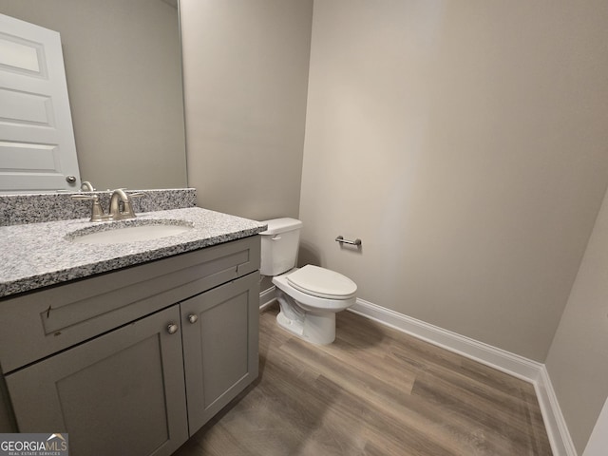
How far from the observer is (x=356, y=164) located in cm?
186

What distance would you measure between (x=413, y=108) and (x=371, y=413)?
1730 mm

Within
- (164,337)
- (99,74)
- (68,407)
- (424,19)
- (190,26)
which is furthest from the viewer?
(424,19)

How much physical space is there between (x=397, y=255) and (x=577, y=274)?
0.90 m

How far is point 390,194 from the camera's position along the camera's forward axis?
1761mm

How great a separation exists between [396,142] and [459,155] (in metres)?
0.38

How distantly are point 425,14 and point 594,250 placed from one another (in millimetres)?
1528

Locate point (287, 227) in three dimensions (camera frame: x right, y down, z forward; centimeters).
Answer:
(-11, 0, 175)

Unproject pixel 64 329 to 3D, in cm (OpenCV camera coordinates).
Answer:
(-58, 24, 61)

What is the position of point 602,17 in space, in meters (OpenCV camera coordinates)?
(1.32, -0.93, 1.11)

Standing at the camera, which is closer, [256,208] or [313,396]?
[313,396]

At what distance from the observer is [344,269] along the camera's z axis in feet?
6.88

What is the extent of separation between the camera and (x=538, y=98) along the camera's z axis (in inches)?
49.8

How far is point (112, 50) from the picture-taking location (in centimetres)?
103

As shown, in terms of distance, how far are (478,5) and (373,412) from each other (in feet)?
7.10

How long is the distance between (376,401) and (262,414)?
580 mm

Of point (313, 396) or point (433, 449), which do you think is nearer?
point (433, 449)

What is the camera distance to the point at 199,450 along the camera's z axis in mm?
1033

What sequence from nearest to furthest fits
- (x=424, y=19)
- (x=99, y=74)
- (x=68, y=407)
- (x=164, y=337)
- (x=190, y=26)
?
(x=68, y=407), (x=164, y=337), (x=99, y=74), (x=190, y=26), (x=424, y=19)

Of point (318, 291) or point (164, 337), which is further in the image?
point (318, 291)

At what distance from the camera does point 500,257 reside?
147cm

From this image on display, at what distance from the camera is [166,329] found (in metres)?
0.82

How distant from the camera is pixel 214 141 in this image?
1464mm
